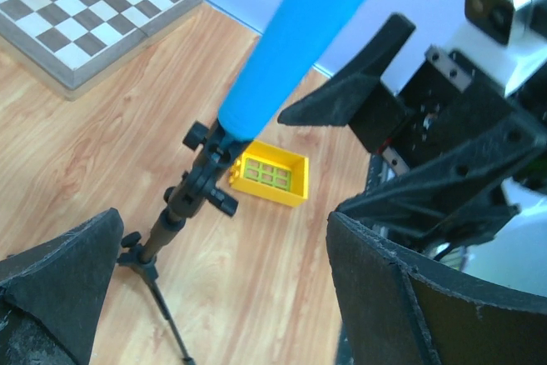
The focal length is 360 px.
In a straight line, how far is the chessboard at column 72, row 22 from the fingertips, in cm? Leave out the unit.
Answer: 43.3
Does the end effector need a leftward or rightward shift to align with the yellow block?
Answer: right
What is the depth gap between the gripper fingertips and the yellow block, along the approach direction only, in cm? Leave out the unit.
Answer: 25.4
